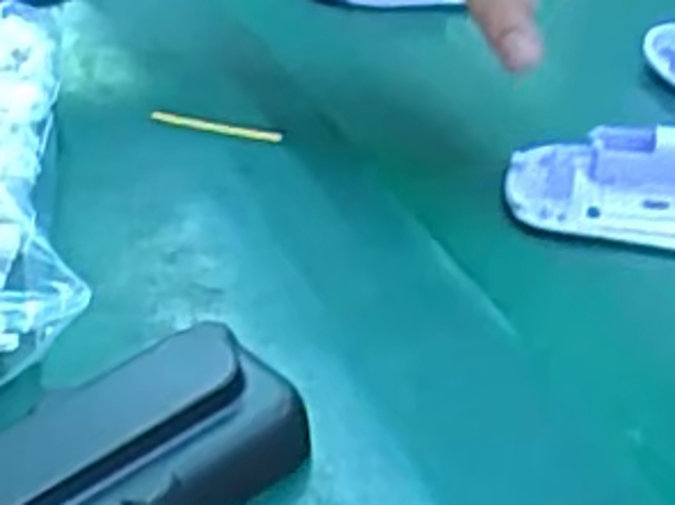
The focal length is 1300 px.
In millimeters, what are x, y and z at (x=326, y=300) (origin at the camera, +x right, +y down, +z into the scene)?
(-3, 14, 389)

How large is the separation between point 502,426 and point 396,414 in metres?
0.028

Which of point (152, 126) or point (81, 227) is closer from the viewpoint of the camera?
point (81, 227)

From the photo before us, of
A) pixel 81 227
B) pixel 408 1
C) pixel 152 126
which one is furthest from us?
pixel 408 1

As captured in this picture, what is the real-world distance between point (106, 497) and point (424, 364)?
10.3 cm

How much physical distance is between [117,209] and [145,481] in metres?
0.149

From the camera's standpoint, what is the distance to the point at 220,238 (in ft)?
1.383

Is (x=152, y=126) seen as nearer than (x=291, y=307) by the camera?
No

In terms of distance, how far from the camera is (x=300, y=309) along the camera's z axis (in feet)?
1.265

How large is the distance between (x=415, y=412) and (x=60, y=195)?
0.155 meters

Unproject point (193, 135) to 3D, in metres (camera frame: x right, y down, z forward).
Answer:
(-0.053, -0.043, 0.475)

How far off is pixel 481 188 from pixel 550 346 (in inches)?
3.55

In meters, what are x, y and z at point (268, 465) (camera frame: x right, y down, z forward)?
(-0.018, 0.055, 0.336)

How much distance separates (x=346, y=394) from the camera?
35.8 centimetres

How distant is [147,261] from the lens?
41.3 cm

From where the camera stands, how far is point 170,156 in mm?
470

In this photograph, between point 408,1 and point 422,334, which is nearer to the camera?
point 422,334

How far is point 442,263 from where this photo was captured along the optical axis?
1.349 feet

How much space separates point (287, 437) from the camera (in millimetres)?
339

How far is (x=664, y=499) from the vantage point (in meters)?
0.340

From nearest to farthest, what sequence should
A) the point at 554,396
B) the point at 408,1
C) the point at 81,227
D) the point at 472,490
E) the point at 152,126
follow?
the point at 472,490 → the point at 554,396 → the point at 81,227 → the point at 152,126 → the point at 408,1

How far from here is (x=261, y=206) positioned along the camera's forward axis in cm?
43.1

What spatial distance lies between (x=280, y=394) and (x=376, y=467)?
0.101 feet
